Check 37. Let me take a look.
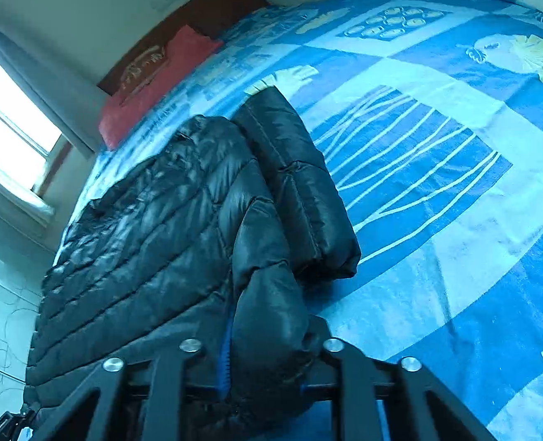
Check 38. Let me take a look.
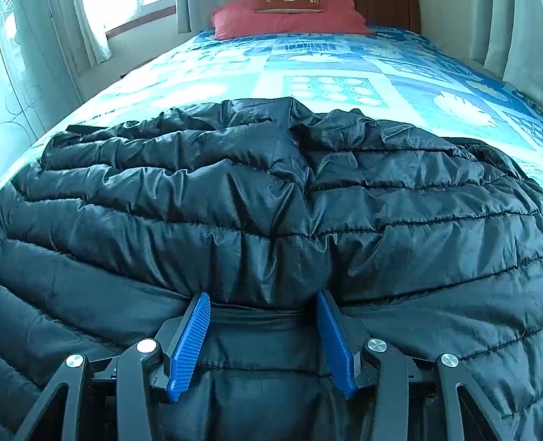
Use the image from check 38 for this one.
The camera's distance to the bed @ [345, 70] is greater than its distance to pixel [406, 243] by 33 cm.
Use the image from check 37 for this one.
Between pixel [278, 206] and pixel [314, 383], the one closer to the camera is pixel [314, 383].
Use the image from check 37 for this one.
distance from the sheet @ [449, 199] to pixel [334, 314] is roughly 9 cm
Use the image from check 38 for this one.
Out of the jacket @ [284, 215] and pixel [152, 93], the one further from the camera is pixel [152, 93].
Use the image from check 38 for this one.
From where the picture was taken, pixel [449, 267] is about 11 cm away.
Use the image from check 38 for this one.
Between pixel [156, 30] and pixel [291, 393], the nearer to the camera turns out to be pixel [291, 393].
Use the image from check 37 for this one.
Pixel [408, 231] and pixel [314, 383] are 9 cm apart.
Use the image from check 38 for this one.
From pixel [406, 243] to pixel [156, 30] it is 208 cm.
